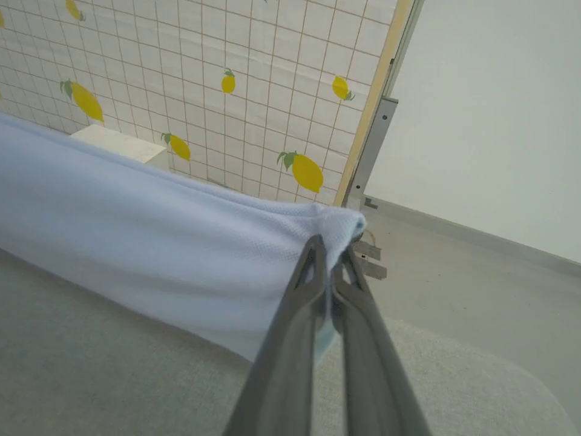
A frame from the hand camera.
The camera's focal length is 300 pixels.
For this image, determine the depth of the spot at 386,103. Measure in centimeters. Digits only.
65
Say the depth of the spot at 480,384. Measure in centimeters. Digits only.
24
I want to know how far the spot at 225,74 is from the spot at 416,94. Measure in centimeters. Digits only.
41
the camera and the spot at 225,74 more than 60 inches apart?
no
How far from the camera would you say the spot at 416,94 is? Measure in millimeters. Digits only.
638
